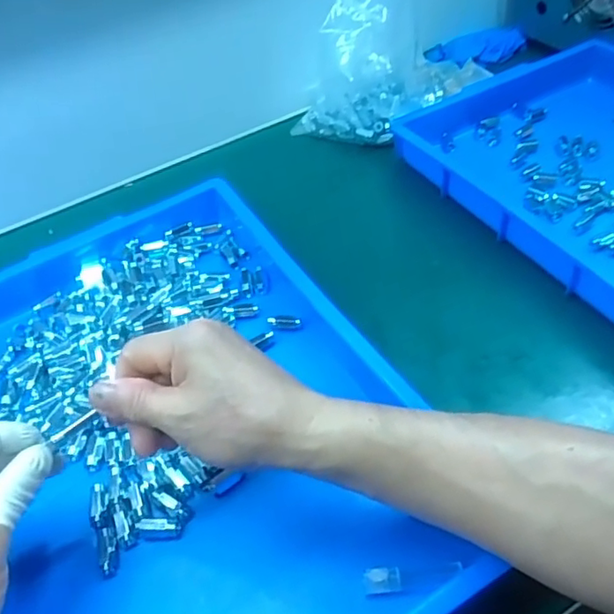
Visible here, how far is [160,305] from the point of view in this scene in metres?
0.489

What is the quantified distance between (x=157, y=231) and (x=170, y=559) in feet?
0.989

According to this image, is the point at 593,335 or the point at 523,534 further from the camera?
the point at 593,335

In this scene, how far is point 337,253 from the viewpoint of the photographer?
21.94 inches

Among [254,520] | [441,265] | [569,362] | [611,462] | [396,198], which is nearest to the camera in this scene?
[611,462]

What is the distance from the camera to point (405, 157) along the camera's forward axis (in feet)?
1.992

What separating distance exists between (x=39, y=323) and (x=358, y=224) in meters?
0.309

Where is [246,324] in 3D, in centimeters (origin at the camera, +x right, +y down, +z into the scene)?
(-5.0, 1.4, 48.6)

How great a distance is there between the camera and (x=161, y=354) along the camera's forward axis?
32.7cm

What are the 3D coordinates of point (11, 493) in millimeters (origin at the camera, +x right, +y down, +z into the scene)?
(-154, 97, 307)

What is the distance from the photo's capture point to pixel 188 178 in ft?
2.201

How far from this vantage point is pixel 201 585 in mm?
358

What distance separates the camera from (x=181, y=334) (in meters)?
0.319

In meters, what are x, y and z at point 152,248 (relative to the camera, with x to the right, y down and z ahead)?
(-0.145, -0.055, 0.551)

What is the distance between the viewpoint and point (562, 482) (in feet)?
0.890

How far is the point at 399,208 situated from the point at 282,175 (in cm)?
14.1

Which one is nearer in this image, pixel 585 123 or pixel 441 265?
pixel 441 265

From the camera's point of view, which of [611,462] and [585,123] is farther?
[585,123]

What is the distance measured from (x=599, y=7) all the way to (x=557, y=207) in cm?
28.1

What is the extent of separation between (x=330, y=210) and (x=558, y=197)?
218 mm

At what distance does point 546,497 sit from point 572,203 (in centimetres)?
34.1

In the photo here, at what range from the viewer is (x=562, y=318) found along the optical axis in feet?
1.531

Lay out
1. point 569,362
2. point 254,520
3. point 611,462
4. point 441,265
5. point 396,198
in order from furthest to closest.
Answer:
point 396,198 > point 441,265 > point 569,362 > point 254,520 > point 611,462
